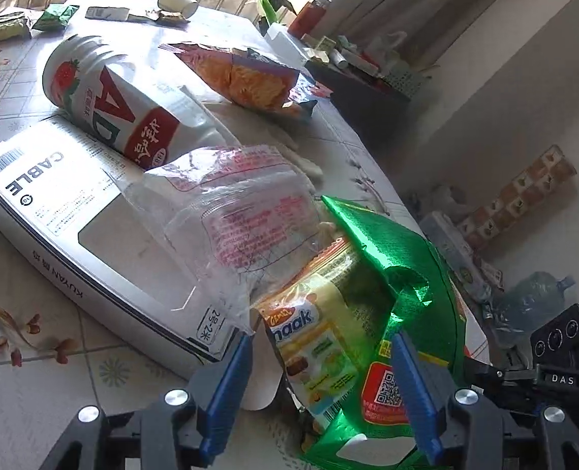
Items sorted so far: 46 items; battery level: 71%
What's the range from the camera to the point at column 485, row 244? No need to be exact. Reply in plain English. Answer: Maybe 139 centimeters.
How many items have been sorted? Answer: 46 items have been sorted so far.
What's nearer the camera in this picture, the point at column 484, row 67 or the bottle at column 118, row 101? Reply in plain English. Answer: Looks like the bottle at column 118, row 101.
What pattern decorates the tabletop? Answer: Flowers and tile-like lines
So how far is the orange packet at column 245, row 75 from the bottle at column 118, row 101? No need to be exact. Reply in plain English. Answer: ~12 centimeters
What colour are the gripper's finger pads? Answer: Blue
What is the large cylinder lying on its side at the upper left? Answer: A can
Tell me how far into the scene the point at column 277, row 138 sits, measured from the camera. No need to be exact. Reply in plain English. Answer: 31 centimeters.
